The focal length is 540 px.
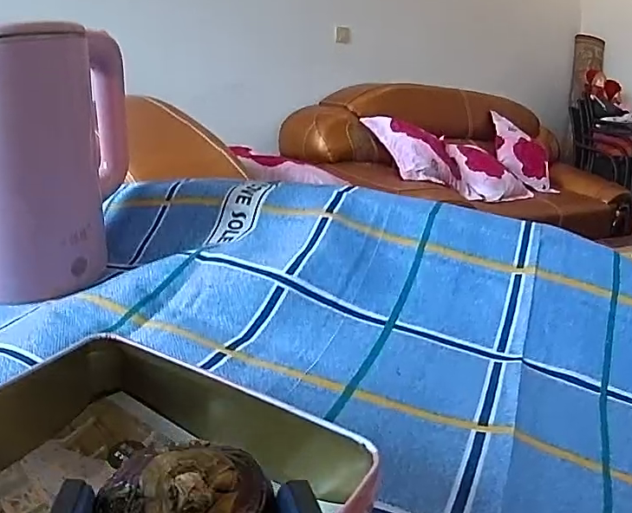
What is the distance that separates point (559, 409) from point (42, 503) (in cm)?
28.3

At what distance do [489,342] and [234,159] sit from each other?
946mm

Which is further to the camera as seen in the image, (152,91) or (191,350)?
(152,91)

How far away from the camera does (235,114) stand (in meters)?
2.476

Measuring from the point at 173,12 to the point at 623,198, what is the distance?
108.98 inches

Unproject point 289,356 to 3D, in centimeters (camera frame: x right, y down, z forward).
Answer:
(-1.5, 6.1, 32.1)

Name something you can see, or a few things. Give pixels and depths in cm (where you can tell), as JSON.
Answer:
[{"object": "tablecloth", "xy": [523, 366], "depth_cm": 32.2}, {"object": "kettle", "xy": [29, 176], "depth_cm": 34.3}, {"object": "tin", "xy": [349, 479]}]

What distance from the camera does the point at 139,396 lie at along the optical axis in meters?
0.250

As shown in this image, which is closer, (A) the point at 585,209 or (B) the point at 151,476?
(B) the point at 151,476

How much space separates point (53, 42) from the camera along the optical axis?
0.330m

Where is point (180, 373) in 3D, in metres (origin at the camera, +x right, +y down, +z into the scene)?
(-0.060, 0.052, 0.228)

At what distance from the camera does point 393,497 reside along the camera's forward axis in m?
0.217

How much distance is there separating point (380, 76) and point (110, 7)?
1.490m

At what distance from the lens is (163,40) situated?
85.84 inches

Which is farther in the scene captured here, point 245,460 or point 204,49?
point 204,49

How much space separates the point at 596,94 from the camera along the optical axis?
138.00 inches

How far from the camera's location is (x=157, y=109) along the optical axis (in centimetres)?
127.7

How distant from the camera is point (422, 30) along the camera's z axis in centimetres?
296.2
